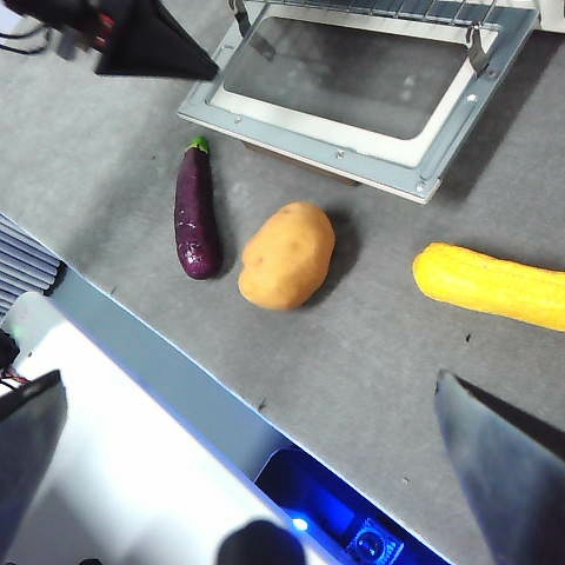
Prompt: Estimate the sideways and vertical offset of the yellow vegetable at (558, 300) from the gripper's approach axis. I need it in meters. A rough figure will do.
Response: Right: 0.18 m / down: 0.05 m.

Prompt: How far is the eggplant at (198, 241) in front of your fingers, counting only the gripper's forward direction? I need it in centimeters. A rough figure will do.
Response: 34 cm.

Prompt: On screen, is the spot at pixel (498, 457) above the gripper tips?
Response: No.

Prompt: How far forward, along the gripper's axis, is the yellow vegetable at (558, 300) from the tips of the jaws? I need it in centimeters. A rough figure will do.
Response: 17 cm.

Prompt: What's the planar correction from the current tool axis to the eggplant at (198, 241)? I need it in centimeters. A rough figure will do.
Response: Left: 5 cm / down: 7 cm.

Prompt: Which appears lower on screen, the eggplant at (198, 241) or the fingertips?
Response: The fingertips.

